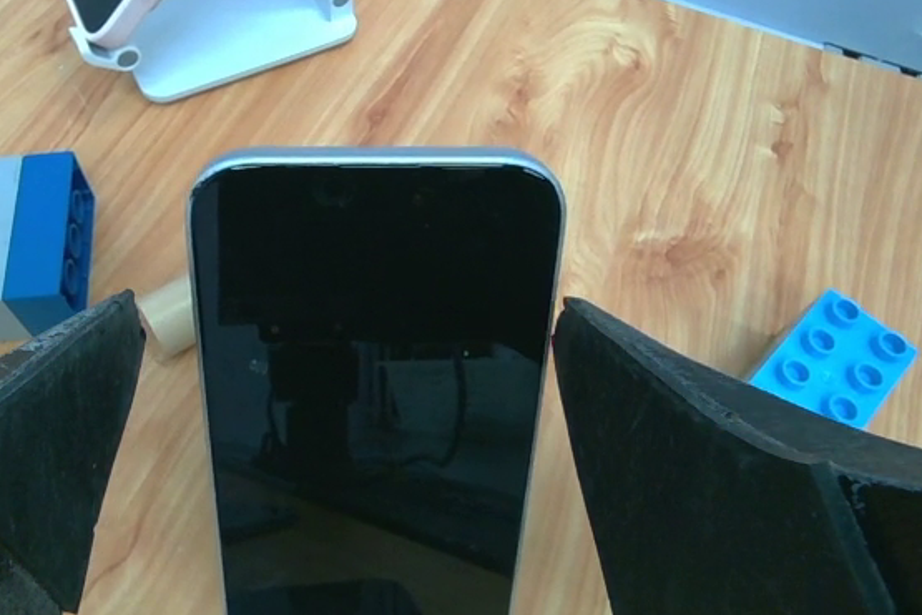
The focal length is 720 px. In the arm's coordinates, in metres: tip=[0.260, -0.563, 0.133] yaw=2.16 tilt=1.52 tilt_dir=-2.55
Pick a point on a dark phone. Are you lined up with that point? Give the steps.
Dark phone: pixel (374, 263)
Where the gripper would land, going straight down: (348, 312)
Gap right in the image ≈ 0.005 m
Gap up in the image ≈ 0.002 m
Image right, in the arm's axes = (cos(yaw), sin(yaw)) = (cos(2.16), sin(2.16)) = (-0.556, 0.831)
Image up, in the arm's axes = (-sin(yaw), cos(yaw)) = (-0.831, -0.556)
Move = gap right · image right + gap up · image up = 0.005 · (-0.556, 0.831) + 0.002 · (-0.831, -0.556) = (-0.004, 0.003) m
Target = tip + move = (0.260, -0.563) + (-0.004, 0.003) = (0.256, -0.560) m
Distance to move = √((-0.004)² + 0.003²) = 0.005 m
Lined up (within 0.02 m)? 0.005 < 0.02, so yes
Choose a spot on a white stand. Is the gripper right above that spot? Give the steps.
White stand: pixel (231, 29)
Where the gripper would land, going straight down: (348, 312)
Gap right in the image ≈ -0.060 m
Gap up in the image ≈ 0.211 m
Image right, in the arm's axes = (cos(yaw), sin(yaw)) = (cos(2.16), sin(2.16)) = (-0.556, 0.831)
Image up, in the arm's axes = (-sin(yaw), cos(yaw)) = (-0.831, -0.556)
Move = gap right · image right + gap up · image up = -0.060 · (-0.556, 0.831) + 0.211 · (-0.831, -0.556) = (-0.142, -0.167) m
Target = tip + move = (0.260, -0.563) + (-0.142, -0.167) = (0.118, -0.730) m
Distance to move = √((-0.142)² + (-0.167)²) = 0.219 m
Lined up (within 0.02 m)? 0.219 ≥ 0.02, so no
